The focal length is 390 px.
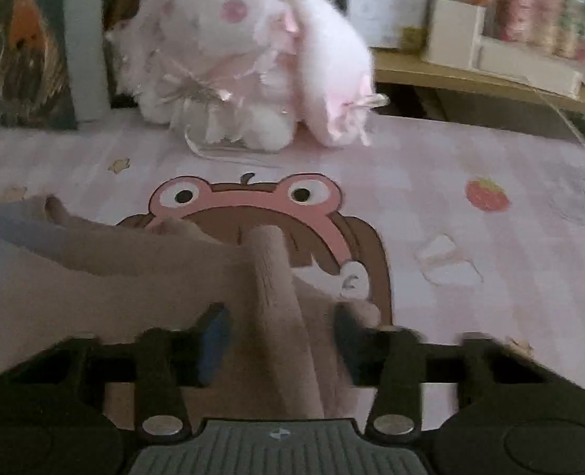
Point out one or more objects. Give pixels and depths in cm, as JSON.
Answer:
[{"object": "white-pink plush toy", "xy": [248, 57], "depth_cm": 26.3}, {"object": "frog cartoon", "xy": [248, 199], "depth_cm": 28.2}]

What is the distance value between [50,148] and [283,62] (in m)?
0.255

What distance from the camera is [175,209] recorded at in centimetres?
27.5

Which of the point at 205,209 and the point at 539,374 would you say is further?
the point at 205,209

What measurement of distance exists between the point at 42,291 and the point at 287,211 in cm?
16.8

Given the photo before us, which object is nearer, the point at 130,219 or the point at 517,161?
the point at 130,219

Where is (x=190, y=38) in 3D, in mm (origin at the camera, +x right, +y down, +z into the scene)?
(-77, -152, 267)

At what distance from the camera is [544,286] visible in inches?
8.74

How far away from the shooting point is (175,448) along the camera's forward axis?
51mm

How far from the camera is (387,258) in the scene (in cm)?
24.3

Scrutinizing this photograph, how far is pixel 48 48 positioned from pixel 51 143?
0.331 ft

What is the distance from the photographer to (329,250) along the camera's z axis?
248 mm

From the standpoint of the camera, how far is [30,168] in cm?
31.8

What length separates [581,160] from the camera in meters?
0.320

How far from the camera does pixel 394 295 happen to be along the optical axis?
0.733ft

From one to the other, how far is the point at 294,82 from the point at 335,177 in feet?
0.256

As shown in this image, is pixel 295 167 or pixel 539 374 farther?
pixel 295 167

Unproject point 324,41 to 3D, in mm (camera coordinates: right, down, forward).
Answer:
(24, -142, 259)
